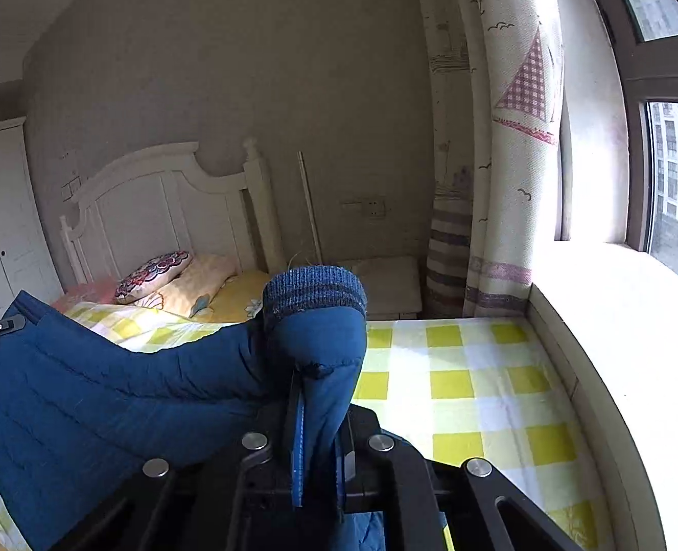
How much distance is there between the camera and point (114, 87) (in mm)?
1110

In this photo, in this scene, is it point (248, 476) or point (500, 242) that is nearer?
point (248, 476)

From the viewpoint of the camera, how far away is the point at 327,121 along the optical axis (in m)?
1.08

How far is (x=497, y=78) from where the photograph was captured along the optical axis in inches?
13.35

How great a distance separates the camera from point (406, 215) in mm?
1174

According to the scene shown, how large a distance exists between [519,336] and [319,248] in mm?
874

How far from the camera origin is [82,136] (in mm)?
1244

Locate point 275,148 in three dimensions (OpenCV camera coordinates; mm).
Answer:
(-243, -504, 1151)

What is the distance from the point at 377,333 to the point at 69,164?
81.61 inches

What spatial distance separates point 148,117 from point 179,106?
0.20 metres

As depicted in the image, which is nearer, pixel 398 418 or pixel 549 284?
pixel 398 418

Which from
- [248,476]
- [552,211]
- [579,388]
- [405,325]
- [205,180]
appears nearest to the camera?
[248,476]

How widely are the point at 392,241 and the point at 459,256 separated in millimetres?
402

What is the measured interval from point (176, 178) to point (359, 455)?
4.728 ft

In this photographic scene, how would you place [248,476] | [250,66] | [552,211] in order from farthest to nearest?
[250,66] → [552,211] → [248,476]

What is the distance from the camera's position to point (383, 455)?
2.71 inches

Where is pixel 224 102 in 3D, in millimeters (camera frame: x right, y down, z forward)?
(-457, -726, 1100)

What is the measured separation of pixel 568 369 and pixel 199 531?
17.16 inches

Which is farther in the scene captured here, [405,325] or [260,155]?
[260,155]

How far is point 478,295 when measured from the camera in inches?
20.62

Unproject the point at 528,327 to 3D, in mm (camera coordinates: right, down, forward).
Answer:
(324, 82, 460)

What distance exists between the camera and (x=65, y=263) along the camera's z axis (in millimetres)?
1642

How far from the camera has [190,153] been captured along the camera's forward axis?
1.18 metres
